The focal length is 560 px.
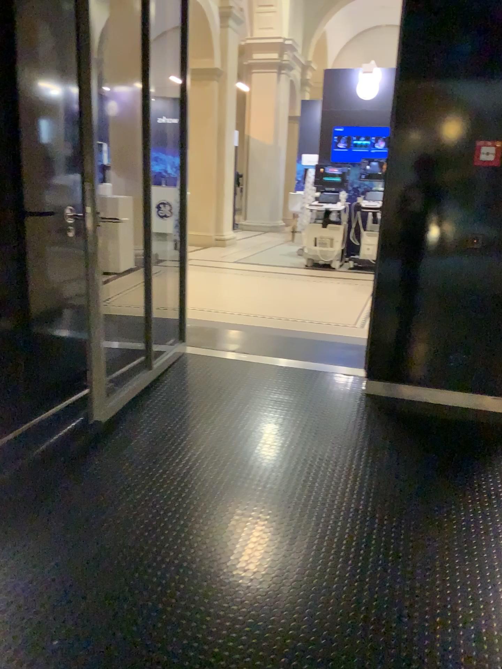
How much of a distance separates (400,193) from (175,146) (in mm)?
1541

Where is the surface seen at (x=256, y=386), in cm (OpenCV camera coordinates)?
(4, 39, 359)

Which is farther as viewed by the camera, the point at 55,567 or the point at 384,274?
the point at 384,274

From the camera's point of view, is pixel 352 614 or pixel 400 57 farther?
pixel 400 57

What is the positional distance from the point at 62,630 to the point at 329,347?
2997mm

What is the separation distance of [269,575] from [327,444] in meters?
0.99

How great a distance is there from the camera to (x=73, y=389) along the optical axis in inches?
115

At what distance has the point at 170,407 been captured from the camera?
325 cm

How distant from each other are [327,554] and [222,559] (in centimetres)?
40

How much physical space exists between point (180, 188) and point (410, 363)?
1.93 metres

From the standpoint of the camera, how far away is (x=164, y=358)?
3.76 meters

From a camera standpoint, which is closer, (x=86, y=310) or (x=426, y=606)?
(x=426, y=606)

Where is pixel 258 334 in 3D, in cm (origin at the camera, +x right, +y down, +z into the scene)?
(7, 6, 468)

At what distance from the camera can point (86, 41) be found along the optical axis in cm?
240

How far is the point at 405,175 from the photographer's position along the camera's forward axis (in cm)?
316

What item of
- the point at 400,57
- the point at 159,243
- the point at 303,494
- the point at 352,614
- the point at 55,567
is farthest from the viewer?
the point at 159,243

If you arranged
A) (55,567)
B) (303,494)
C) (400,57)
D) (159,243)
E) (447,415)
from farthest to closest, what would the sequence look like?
(159,243), (447,415), (400,57), (303,494), (55,567)

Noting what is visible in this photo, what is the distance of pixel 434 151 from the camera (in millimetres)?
3088

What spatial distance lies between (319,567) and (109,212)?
1.90 m

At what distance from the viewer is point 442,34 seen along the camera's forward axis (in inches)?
115

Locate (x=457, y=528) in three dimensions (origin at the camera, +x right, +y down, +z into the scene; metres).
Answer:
(0.84, 0.82, 2.25)

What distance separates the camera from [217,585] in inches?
76.5

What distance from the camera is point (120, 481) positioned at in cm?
252
